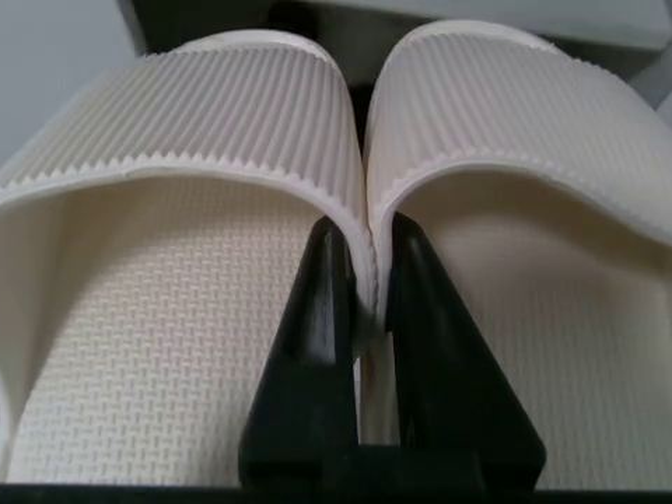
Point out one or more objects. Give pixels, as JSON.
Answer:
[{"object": "white slippers", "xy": [168, 322]}]

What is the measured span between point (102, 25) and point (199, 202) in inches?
6.49

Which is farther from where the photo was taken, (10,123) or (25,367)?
(10,123)

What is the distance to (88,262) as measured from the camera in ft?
0.43

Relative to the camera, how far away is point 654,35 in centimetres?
24.9

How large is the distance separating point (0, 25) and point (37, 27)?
22mm

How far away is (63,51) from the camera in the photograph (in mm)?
251

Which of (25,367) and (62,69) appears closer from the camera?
(25,367)

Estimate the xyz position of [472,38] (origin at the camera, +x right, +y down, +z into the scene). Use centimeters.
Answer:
(5.0, -7.8, 16.6)

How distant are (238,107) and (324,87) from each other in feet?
0.10

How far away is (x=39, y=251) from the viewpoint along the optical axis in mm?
129

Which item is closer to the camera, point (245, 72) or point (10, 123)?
point (245, 72)

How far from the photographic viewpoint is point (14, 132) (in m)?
0.32

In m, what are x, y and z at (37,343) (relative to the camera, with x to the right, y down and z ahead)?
(-0.083, 0.025, 0.126)

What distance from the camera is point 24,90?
282 mm

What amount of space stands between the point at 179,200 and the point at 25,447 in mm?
71

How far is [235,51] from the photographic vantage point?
161mm

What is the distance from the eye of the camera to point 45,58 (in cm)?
25.7
